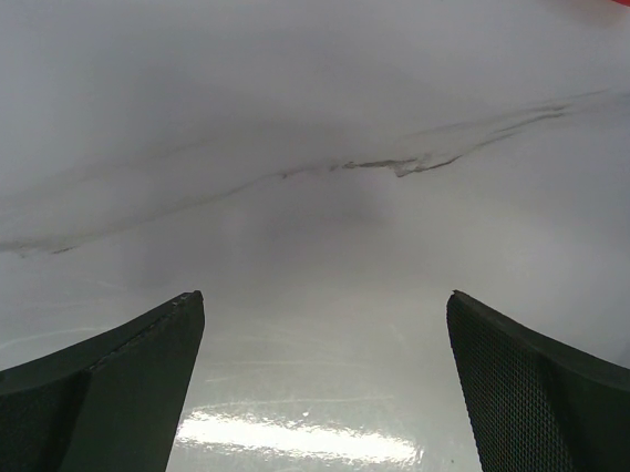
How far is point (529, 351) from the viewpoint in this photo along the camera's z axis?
0.293 feet

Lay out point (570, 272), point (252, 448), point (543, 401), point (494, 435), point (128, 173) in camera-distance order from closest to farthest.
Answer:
point (543, 401) < point (494, 435) < point (128, 173) < point (252, 448) < point (570, 272)

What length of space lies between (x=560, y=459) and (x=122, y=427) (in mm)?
88

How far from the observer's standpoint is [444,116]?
0.187m

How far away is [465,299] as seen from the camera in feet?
0.438

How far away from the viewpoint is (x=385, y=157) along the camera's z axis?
181 millimetres

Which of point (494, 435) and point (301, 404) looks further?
point (301, 404)

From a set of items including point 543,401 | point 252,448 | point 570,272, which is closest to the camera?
point 543,401

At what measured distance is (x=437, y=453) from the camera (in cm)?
20.2

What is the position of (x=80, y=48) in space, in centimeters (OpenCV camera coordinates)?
(-8.0, -6.4, 14.9)

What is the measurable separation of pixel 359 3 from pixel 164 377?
6.03 inches

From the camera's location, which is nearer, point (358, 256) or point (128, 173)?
point (128, 173)

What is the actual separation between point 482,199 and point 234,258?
4.47 inches

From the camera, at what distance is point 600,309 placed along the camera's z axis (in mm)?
221

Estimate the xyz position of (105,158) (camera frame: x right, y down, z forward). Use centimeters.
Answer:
(-7.4, -2.7, 15.4)

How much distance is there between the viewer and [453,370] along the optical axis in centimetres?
20.0

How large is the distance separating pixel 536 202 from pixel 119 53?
0.614 ft

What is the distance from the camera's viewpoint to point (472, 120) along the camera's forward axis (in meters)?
0.191

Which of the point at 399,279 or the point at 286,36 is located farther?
the point at 399,279

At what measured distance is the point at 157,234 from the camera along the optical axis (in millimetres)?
161

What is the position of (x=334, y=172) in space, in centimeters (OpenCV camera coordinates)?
(0.8, -2.6, 17.6)

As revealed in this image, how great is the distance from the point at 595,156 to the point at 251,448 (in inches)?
8.30

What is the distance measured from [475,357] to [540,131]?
13.1 cm
